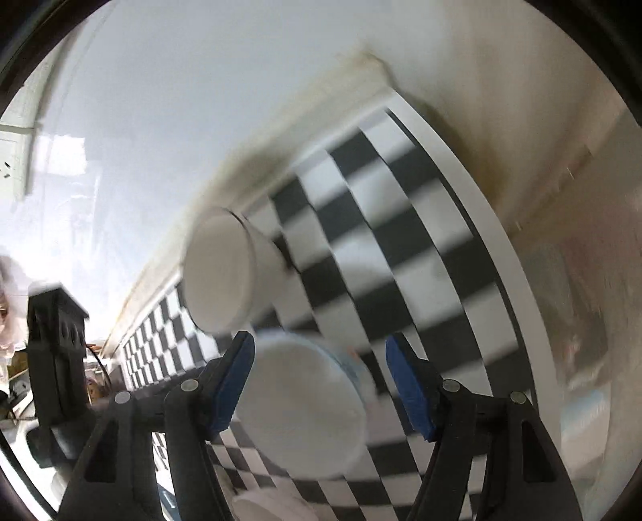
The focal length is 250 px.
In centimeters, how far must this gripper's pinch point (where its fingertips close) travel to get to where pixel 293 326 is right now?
9.6

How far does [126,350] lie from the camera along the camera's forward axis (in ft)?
1.747

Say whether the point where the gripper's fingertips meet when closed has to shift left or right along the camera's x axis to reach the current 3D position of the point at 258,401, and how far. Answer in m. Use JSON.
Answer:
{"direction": "left", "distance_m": 0.045}

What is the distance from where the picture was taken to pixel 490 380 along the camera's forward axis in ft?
0.434

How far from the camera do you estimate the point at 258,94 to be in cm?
15.9

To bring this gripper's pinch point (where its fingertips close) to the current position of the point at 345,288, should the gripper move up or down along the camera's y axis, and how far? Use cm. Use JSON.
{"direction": "up", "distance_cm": 2.3}

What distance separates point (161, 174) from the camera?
0.630ft

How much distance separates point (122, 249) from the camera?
10.12 inches

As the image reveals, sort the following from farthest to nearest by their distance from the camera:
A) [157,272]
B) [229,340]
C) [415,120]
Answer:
[157,272], [229,340], [415,120]

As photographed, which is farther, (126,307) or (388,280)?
(126,307)

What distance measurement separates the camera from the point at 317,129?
0.683ft

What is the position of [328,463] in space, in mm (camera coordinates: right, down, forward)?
(7, 125, 127)

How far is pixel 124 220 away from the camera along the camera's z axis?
0.215m

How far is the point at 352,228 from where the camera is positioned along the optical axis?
0.643ft

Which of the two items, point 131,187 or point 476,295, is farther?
point 131,187

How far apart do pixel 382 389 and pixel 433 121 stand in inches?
9.05

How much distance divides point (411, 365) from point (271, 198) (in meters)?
0.212

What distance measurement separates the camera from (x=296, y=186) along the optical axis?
228 mm

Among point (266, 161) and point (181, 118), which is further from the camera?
point (266, 161)

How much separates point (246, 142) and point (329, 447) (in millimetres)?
257

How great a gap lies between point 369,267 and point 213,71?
0.632 feet

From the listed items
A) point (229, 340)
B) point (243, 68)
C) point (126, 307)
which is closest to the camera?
point (243, 68)

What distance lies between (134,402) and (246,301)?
122 millimetres

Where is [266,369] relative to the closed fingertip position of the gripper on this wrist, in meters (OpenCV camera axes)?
(-0.036, 0.030, 0.028)

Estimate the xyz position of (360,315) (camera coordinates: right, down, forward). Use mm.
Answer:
(33, 34, 190)

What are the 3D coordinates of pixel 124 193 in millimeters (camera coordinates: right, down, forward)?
(-194, -79, 183)

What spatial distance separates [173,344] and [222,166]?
298 mm
